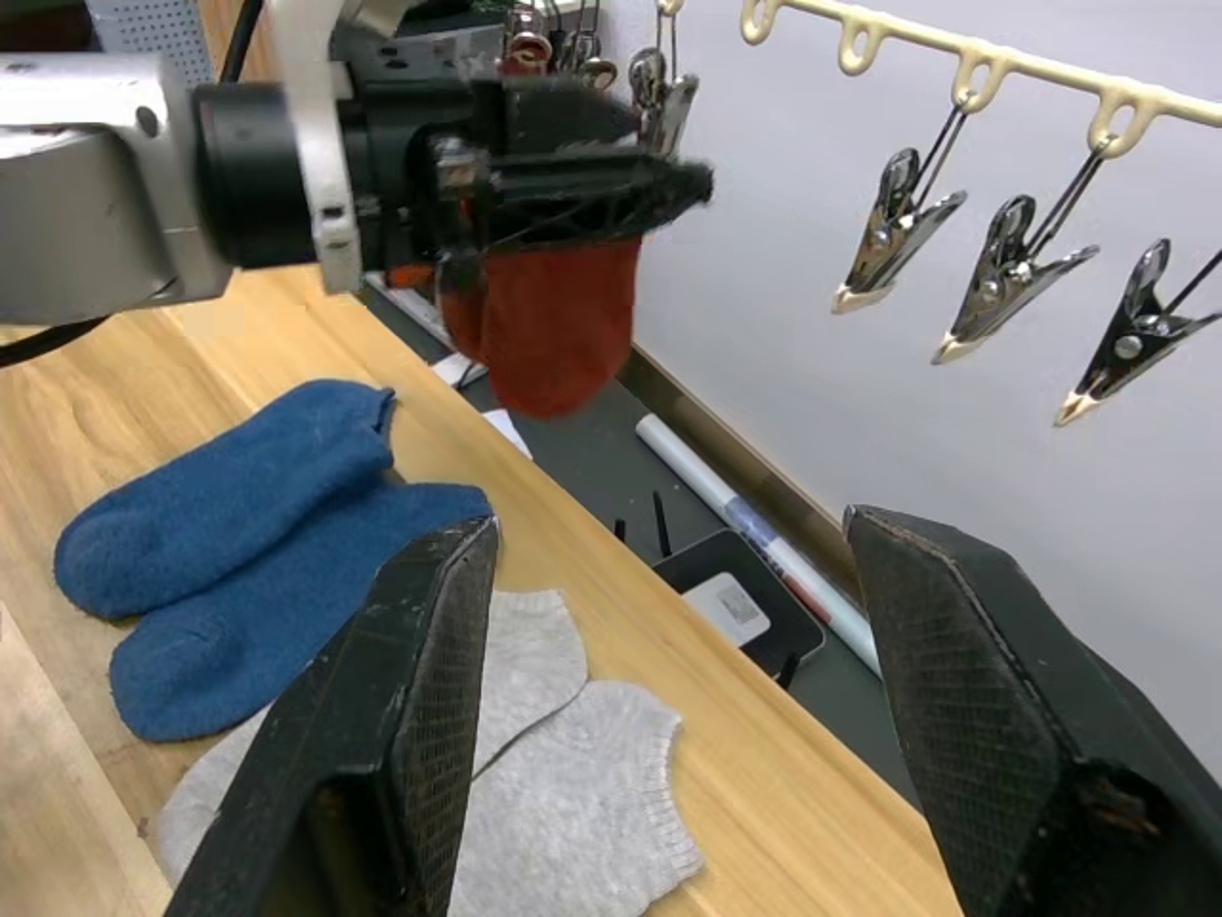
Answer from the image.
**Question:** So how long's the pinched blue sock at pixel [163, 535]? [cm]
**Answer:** I make the pinched blue sock at pixel [163, 535] about 19 centimetres.

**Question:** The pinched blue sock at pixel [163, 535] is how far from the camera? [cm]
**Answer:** 37 centimetres from the camera.

